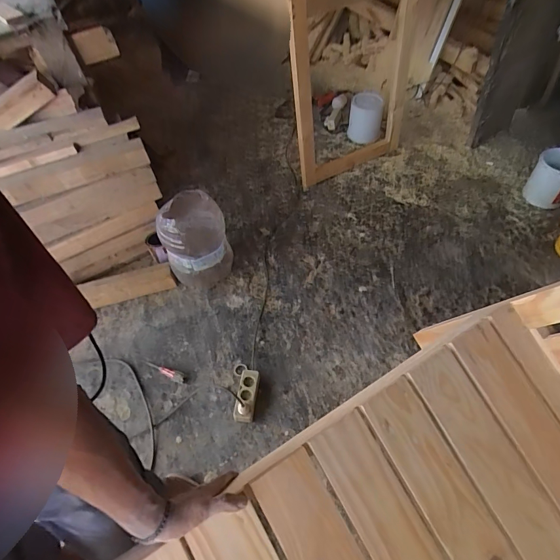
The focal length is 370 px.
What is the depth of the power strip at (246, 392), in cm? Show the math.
Endpoints: (251, 369), (242, 422)
True span ≈ 17.1 cm
Span in pixels = √((251 - 242)² + (422 - 369)²) = 54 px
Depth = focal length · true span / span in pixels = 370 · 17.1 / 54 = 117.2 cm
